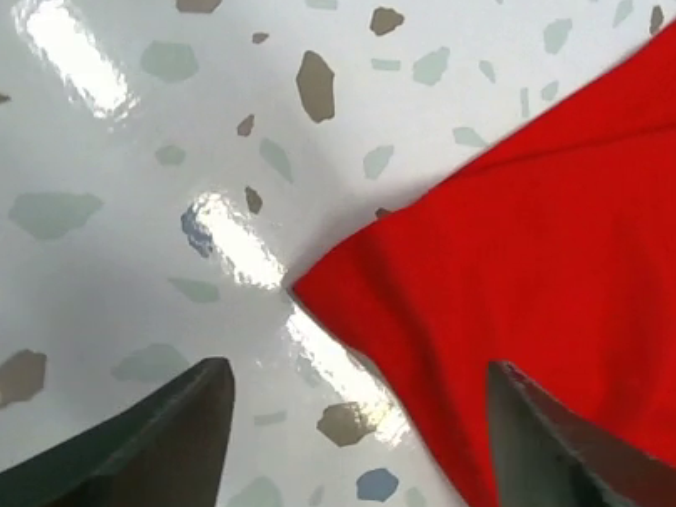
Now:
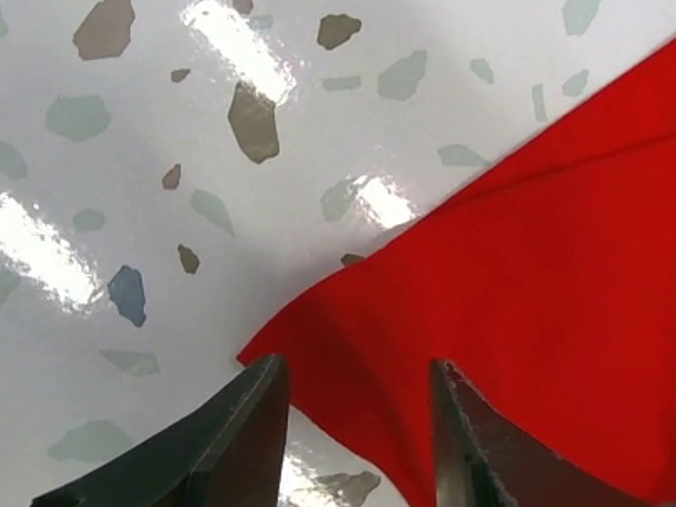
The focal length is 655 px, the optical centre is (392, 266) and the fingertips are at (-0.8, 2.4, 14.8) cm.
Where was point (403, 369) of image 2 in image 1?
[422, 308]
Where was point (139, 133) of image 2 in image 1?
[221, 82]
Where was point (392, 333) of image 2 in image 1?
[413, 277]
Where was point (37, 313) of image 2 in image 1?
[115, 238]
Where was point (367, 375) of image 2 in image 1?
[393, 312]
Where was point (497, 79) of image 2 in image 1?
[497, 79]
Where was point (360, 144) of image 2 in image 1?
[396, 117]
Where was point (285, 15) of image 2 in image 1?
[347, 2]
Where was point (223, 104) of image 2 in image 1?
[293, 68]
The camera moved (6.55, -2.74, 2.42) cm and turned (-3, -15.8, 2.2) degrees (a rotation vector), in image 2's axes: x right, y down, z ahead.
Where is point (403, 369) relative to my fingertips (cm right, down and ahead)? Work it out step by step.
Match in image 1: (422, 308)
Lens distortion: small
With the camera's turn undone = (422, 308) rotated by (3, 15.8, -2.2) degrees = (611, 270)
Disparity in x = 611 - 403 = 208 px
Pixels from centre = 611 - 392 = 219 px
Depth = (focal length × move right - pixels from centre × move ahead) / disparity = (655 × 6.55 - 219 × 2.42) / 208 = (4290.25 - 529.98) / 208 = 3760.27 / 208 = 18.1 cm
Right of the camera = (x - centre x) × depth / focal length = (403 - 392) × 18.1 / 655 = 0.3 cm
Down from the camera = (y - centre y) × depth / focal length = (369 - 266) × 18.1 / 655 = 2.8 cm
Offset = (right, down, depth) - fingertips = (0.3, 2.8, 18.1) - (-0.8, 2.4, 14.8) = (1.1, 0.4, 3.3) cm
Between the fingers? no
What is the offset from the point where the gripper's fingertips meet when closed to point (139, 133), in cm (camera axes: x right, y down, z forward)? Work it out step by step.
Match in image 1: (221, 82)
Lens distortion: small
With the camera's turn undone = (221, 82) rotated by (3, 15.8, -2.2) degrees = (397, 54)
Disparity in x = 397 - 139 = 258 px
Pixels from centre = 397 - 392 = 5 px
Depth = (focal length × move right - pixels from centre × move ahead) / disparity = (655 × 6.55 - 5 × 2.42) / 258 = (4290.25 - 12.1) / 258 = 4278.15 / 258 = 16.6 cm
Right of the camera = (x - centre x) × depth / focal length = (139 - 392) × 16.6 / 655 = -6.4 cm
Down from the camera = (y - centre y) × depth / focal length = (133 - 266) × 16.6 / 655 = -3.4 cm
Offset = (right, down, depth) - fingertips = (-6.4, -3.4, 16.6) - (-0.8, 2.4, 14.8) = (-5.6, -5.8, 1.8) cm
Between the fingers? no
